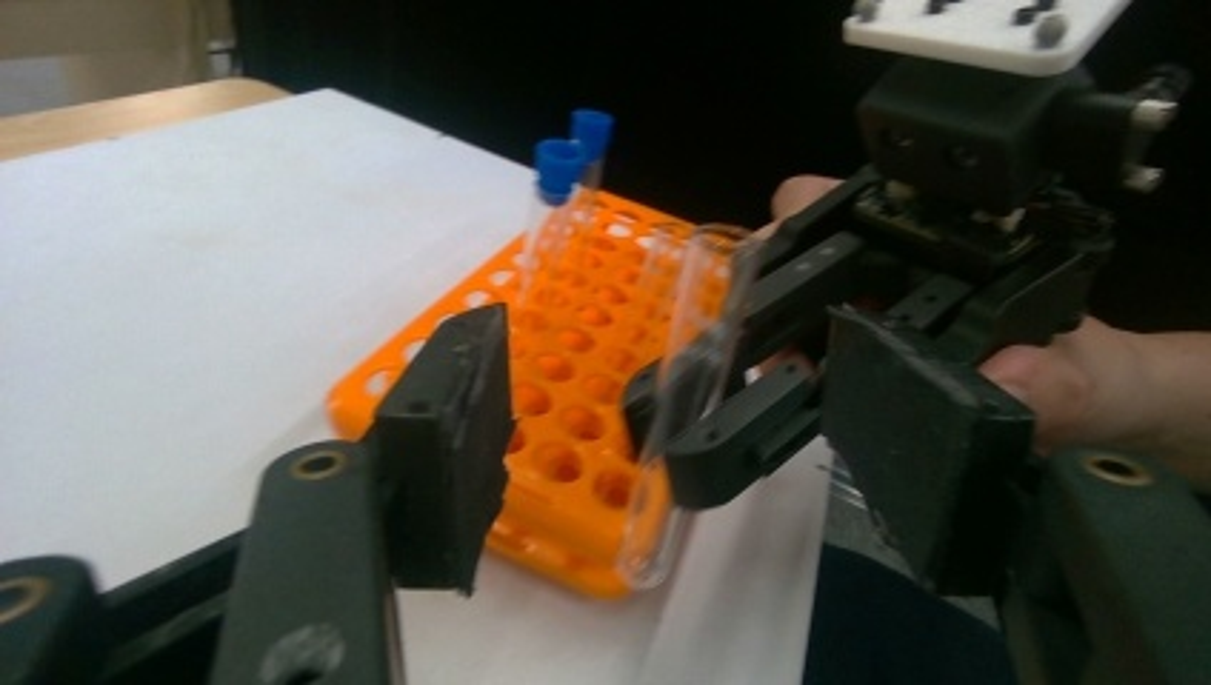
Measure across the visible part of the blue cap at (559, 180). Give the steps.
Actual size ≈ 2.2 cm
Endpoints: (559, 141), (559, 204)
Size in the image = 204 − 141 = 63 px
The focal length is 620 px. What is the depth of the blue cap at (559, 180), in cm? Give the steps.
Distance from the camera = focal length × actual size / size in the image = 620 × 2.2 / 63 = 21.7 cm
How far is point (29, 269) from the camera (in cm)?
29.8
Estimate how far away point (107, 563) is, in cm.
20.0
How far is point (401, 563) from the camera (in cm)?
7.9
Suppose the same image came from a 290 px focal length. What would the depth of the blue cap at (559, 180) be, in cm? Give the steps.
Distance from the camera = focal length × actual size / size in the image = 290 × 2.2 / 63 = 10.1 cm
